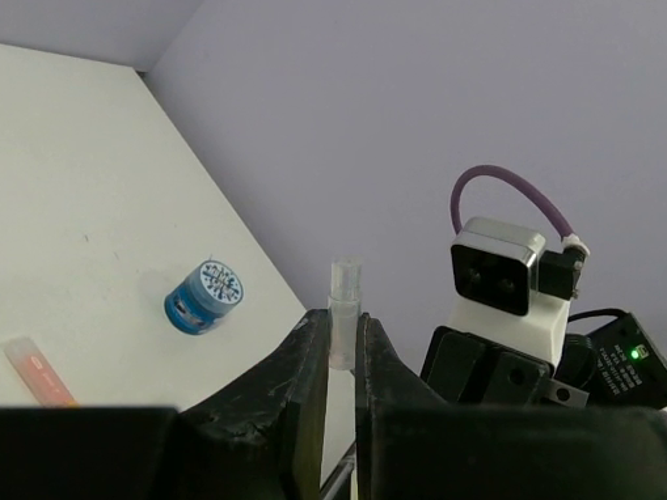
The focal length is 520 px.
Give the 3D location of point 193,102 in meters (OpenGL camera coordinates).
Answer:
(-0.240, 0.253, -0.908)

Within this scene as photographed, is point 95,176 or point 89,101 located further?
point 89,101

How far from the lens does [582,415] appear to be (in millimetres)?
33

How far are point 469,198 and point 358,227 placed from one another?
183mm

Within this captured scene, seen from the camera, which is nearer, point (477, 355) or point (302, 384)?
point (302, 384)

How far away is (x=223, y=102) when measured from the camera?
884 millimetres

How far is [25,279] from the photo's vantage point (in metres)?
0.51

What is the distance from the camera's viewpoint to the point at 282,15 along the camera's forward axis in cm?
81.3

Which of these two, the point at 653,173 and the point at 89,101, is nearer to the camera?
the point at 653,173

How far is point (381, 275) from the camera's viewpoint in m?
0.82

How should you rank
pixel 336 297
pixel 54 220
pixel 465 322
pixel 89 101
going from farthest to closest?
1. pixel 89 101
2. pixel 54 220
3. pixel 465 322
4. pixel 336 297

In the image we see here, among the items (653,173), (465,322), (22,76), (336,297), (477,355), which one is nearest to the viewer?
(336,297)

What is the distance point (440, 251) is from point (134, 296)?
0.43 m

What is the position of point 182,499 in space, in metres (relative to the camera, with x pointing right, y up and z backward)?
(-0.011, -0.018, -0.036)

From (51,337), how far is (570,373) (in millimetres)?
453

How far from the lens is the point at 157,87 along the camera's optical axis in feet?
3.06

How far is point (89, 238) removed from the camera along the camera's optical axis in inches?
23.72

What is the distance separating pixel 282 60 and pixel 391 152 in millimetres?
230

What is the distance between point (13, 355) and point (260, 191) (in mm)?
495

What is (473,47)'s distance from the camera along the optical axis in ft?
2.32

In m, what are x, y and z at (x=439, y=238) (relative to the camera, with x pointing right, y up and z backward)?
(0.162, 0.016, -0.775)

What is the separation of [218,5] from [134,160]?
30.5cm

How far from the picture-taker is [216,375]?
0.62 m
